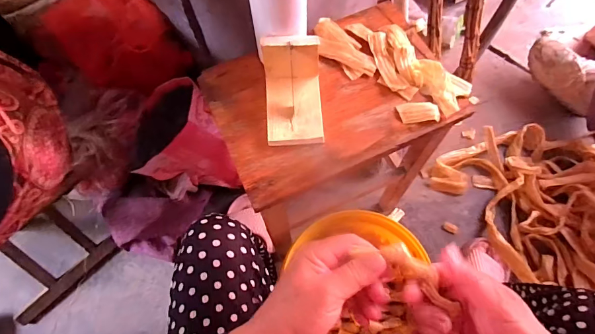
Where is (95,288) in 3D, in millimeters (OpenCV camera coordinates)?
(-457, 274, 857)

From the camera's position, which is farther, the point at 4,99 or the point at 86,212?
the point at 86,212

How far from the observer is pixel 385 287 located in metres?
0.312

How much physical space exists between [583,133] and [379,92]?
2.340ft

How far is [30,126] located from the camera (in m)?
0.597

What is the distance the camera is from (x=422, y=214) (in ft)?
2.908

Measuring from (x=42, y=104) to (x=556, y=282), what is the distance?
1.034 metres

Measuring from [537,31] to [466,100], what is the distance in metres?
0.726

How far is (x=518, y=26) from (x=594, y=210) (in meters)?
0.564

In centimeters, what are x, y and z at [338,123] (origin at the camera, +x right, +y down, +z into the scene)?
(5.7, -6.0, 52.7)

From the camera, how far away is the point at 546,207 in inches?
33.13

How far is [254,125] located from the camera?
1.733 ft

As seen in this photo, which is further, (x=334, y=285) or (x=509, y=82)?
(x=509, y=82)

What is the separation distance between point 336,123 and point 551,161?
26.43 inches

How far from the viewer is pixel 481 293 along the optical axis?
28.2 centimetres

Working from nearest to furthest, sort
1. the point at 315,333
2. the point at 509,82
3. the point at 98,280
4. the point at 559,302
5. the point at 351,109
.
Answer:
the point at 315,333, the point at 559,302, the point at 351,109, the point at 98,280, the point at 509,82

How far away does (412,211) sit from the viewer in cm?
89.2

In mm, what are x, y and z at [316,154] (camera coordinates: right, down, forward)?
(25, -16, 505)

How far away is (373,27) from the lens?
0.596 m

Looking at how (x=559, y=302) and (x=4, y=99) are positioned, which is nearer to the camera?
(x=559, y=302)

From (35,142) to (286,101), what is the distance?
411mm

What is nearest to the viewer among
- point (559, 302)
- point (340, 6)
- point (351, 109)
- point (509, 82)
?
point (559, 302)

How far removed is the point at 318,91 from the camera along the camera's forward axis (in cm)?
54.4
